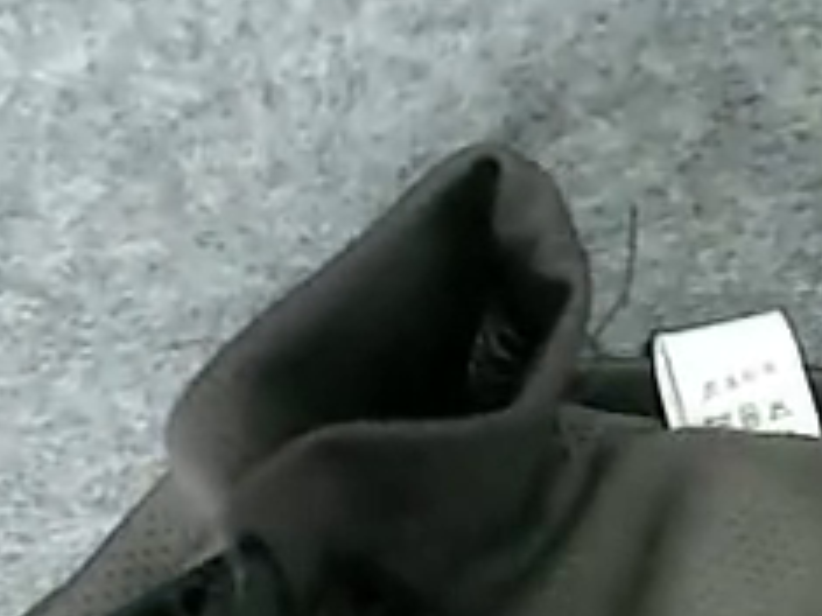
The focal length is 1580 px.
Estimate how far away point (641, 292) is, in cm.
15.8
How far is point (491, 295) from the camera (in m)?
0.153
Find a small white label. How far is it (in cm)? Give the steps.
Position in the image: (732, 376)
Endpoints: (657, 399), (805, 372)
Size in the image = √((805 − 657)² + (399 − 372)²) = 150 px
True size ≈ 1.6 cm
Depth = focal length × true size / size in the image = 1580 × 1.6 / 150 = 16.9 cm
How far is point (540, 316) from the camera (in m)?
0.152
